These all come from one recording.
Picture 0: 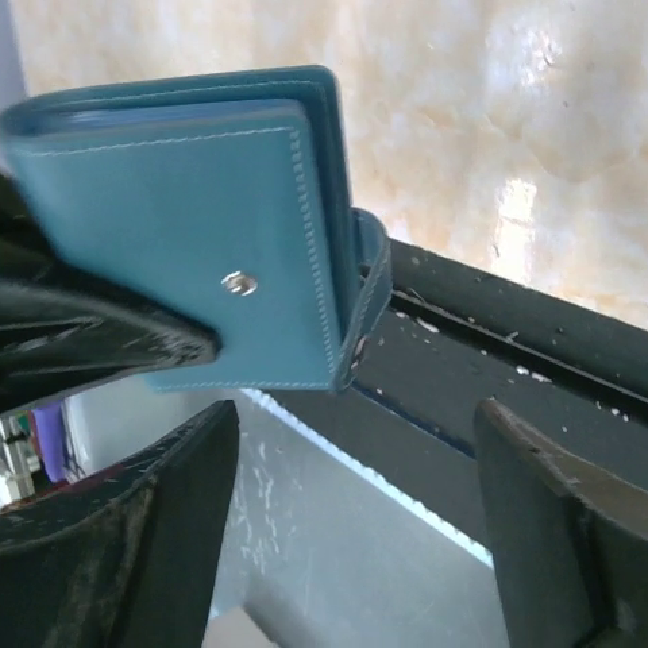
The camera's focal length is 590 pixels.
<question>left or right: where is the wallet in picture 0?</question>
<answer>Left</answer>
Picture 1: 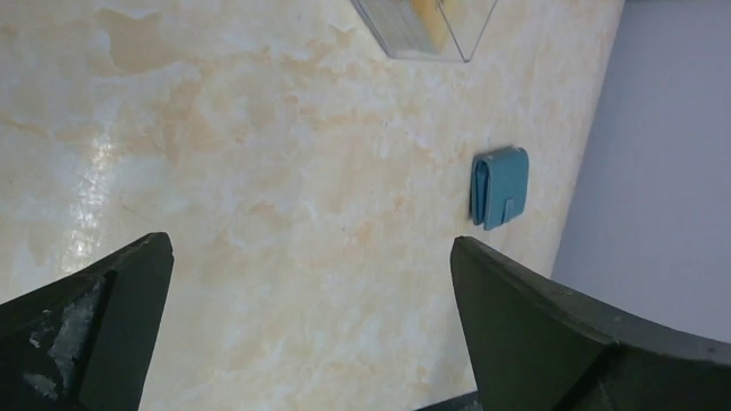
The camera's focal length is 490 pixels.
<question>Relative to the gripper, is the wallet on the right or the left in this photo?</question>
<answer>Right</answer>
